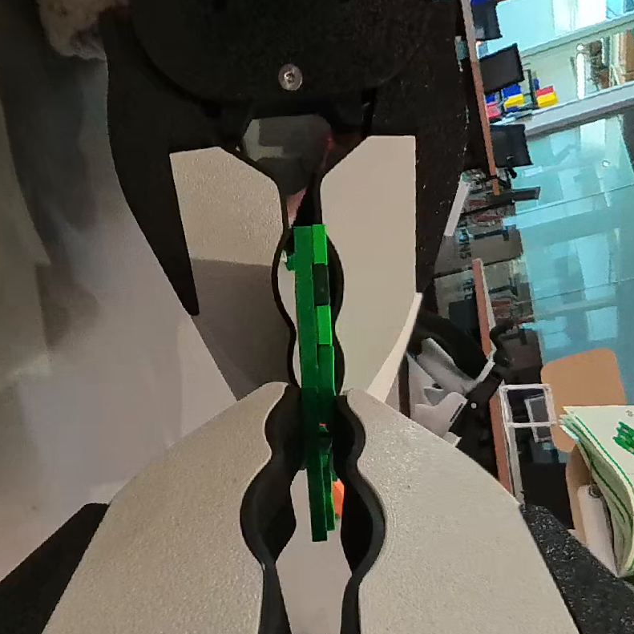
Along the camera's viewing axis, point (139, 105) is seventeen centimetres out.
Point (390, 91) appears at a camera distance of eighteen centimetres.
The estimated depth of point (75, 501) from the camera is eighteen centimetres.
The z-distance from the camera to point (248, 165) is eighteen centimetres.
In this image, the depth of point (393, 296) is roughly eighteen centimetres.
